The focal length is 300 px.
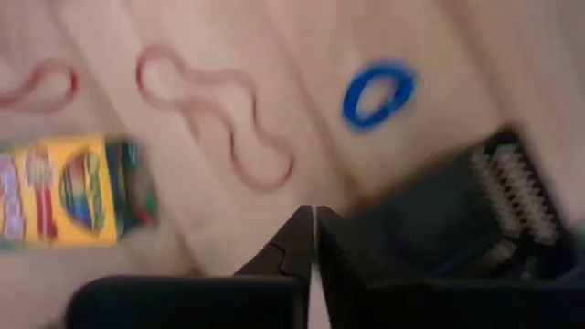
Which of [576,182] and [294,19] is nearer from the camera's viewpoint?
[294,19]

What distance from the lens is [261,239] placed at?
23.8cm

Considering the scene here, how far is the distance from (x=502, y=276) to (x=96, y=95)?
0.349 metres

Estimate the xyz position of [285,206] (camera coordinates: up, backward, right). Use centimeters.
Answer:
(-3.1, -23.5, -0.3)

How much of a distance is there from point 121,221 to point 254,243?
0.324ft

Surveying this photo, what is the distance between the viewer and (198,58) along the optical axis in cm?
22.0

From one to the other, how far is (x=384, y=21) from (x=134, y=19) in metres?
0.185

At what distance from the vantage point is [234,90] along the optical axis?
0.734 ft

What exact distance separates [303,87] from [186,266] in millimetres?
169

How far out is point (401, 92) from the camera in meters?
0.227

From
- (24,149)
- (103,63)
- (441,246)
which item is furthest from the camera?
(441,246)

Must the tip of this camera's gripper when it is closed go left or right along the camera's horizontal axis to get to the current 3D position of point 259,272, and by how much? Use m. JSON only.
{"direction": "left", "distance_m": 0.017}

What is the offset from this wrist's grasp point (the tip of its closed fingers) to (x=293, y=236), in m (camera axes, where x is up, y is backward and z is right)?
(0.000, 0.029, -0.009)

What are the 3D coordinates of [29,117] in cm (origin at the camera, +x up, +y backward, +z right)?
(3.7, -21.9, -19.4)

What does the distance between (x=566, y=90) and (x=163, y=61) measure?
316 mm

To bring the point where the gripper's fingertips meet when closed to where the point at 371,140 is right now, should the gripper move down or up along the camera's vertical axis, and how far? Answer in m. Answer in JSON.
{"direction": "up", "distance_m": 0.039}

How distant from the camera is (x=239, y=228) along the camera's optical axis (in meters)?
0.236

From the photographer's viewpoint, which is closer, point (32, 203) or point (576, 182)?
point (32, 203)

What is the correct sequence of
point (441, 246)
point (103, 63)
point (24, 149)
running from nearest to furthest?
point (24, 149), point (103, 63), point (441, 246)

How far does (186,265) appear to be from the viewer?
238mm

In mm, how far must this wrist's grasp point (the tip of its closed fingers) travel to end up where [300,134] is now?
128

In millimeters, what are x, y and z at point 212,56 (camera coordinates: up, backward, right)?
(82, -220, -57)

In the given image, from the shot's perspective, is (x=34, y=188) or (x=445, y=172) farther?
(x=445, y=172)

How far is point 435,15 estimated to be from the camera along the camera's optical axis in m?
0.223

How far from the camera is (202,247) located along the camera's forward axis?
236 mm

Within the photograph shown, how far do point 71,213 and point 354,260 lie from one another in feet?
0.702

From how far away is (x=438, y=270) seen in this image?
24.0 cm
